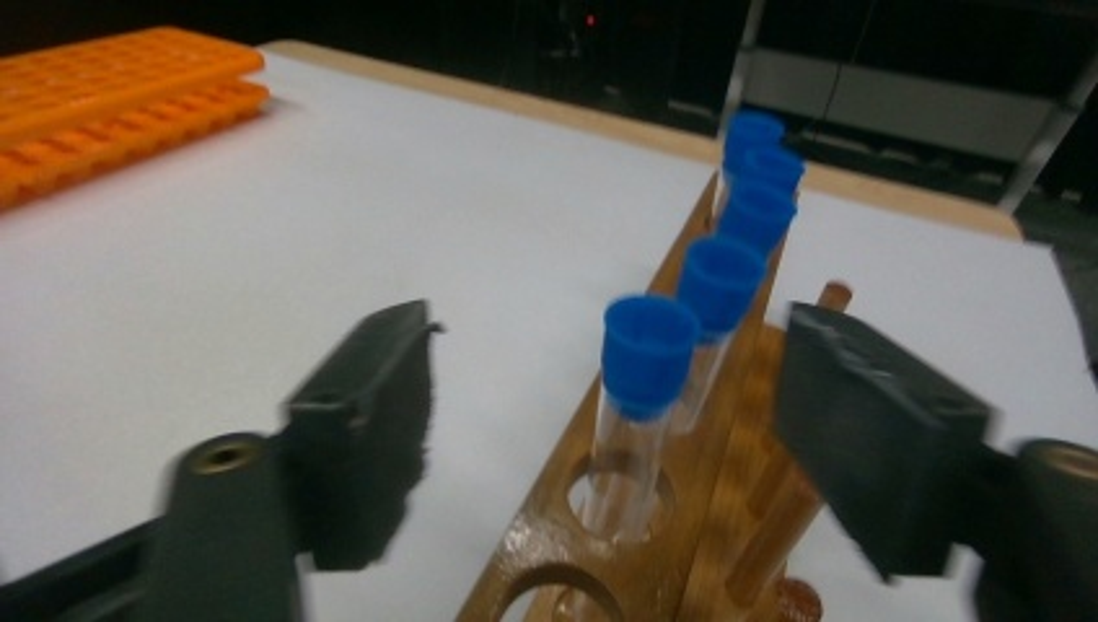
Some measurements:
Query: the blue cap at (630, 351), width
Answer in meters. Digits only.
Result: 0.015
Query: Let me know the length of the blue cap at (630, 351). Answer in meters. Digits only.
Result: 0.022
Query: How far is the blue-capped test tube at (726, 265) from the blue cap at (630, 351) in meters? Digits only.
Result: 0.036
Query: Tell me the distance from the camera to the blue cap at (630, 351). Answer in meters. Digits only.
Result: 0.093
